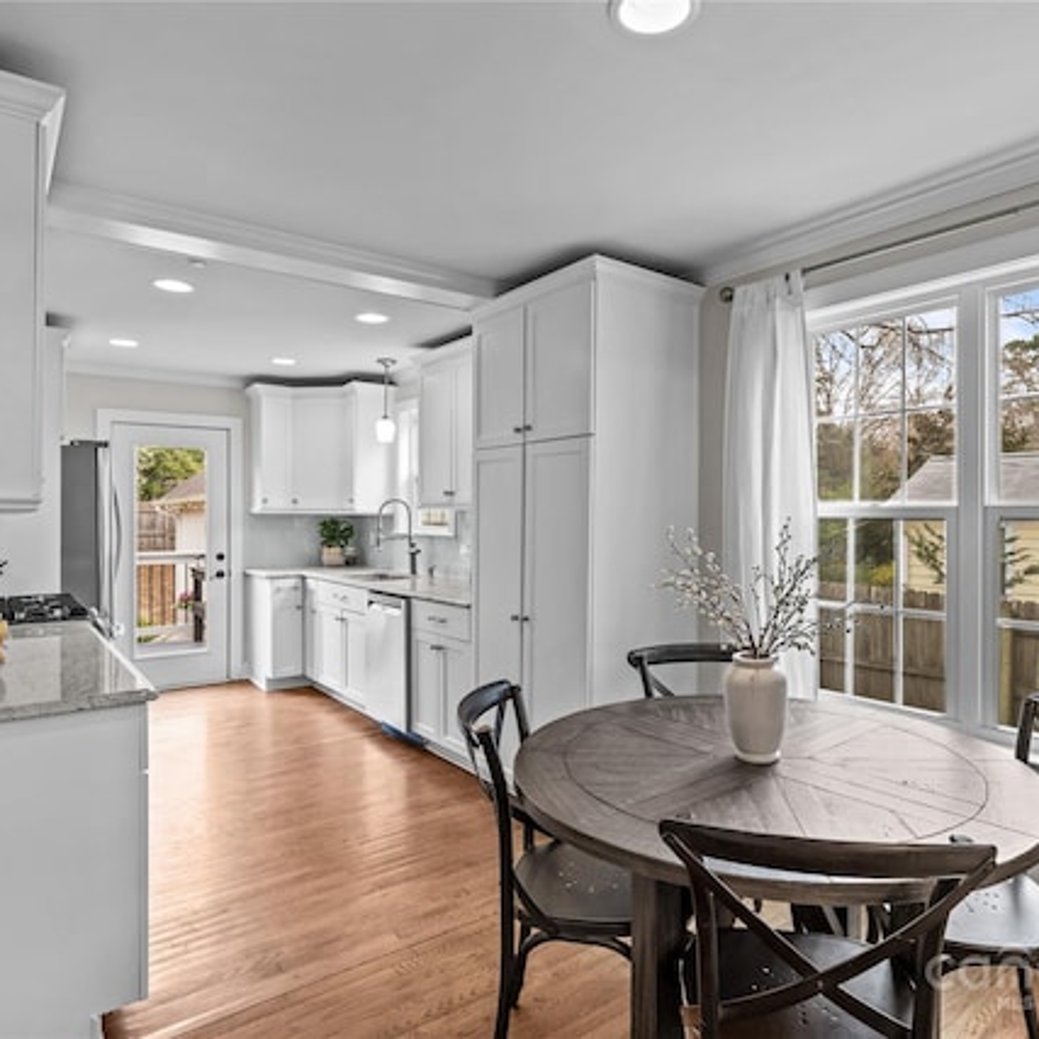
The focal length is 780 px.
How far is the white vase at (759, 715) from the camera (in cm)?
178.9
